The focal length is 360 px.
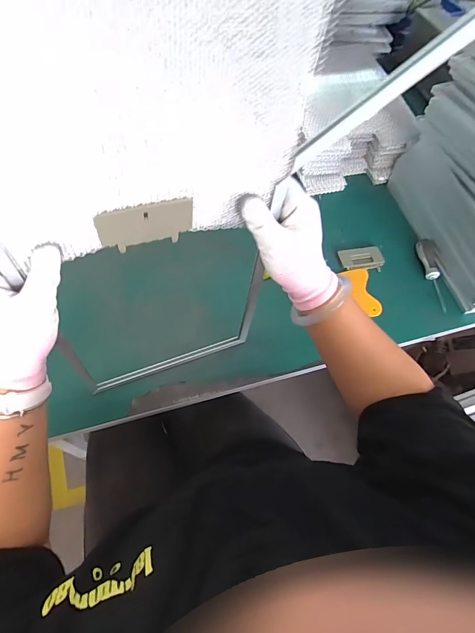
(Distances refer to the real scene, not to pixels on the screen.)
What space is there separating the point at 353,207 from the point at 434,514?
677 mm

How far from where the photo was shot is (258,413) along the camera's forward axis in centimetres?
71.8

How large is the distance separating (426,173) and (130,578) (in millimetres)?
754

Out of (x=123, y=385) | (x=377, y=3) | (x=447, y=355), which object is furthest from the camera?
(x=447, y=355)

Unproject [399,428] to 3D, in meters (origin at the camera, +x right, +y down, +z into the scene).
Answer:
(0.153, 0.107, 0.345)

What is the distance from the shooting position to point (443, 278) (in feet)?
2.286

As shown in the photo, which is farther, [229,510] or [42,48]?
[42,48]

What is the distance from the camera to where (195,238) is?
2.331 feet

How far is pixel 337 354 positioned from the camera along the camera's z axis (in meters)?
0.428

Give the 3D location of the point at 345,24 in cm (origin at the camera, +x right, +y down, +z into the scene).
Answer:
(29.3, -79.2, 101.9)

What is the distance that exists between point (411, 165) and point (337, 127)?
0.521 meters

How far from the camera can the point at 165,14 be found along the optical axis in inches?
23.86

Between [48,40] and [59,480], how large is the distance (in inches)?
45.19

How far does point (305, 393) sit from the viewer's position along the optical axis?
50.25 inches

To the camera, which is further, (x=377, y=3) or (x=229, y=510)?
(x=377, y=3)

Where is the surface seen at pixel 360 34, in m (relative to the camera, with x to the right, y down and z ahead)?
(0.340, -0.784, 1.045)

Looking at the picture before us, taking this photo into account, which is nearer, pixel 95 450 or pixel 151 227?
pixel 151 227

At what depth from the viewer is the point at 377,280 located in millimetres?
710

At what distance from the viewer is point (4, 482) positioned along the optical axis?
31.9cm

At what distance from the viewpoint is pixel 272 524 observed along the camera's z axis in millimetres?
286

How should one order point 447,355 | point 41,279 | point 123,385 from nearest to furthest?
point 41,279, point 123,385, point 447,355

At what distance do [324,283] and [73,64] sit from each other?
0.594m

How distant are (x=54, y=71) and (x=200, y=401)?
0.600 metres
